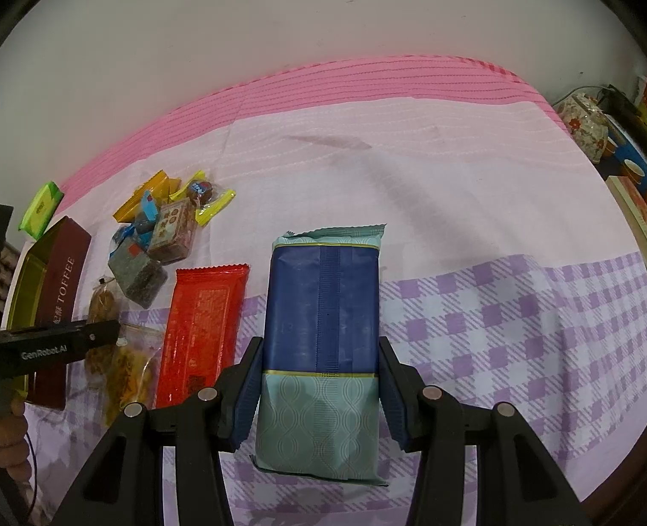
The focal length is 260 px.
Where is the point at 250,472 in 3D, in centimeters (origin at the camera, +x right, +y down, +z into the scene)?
(-4.1, 11.8, 11.0)

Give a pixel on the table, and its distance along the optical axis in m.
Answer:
[470,191], 0.180 m

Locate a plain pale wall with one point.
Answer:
(278, 33)

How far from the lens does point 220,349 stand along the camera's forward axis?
0.461ft

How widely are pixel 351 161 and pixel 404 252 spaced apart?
0.10 metres

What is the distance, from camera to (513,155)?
19.9cm

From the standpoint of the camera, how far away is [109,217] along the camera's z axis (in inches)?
9.95

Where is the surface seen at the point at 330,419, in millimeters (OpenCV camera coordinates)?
(3, 60, 88)

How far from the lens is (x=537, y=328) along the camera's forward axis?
0.374 ft

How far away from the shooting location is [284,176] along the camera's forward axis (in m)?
0.22

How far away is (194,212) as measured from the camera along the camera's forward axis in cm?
20.3

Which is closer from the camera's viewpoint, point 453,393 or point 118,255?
point 453,393

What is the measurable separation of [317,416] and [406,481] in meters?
0.07

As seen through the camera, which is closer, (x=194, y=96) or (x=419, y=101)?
(x=419, y=101)

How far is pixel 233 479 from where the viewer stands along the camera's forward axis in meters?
0.11

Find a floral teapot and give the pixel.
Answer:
(585,123)

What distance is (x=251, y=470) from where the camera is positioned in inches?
4.35

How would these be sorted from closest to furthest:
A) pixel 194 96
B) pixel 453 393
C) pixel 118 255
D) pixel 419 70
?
pixel 453 393, pixel 118 255, pixel 419 70, pixel 194 96

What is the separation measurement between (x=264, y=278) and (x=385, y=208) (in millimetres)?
97

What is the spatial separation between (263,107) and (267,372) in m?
0.32
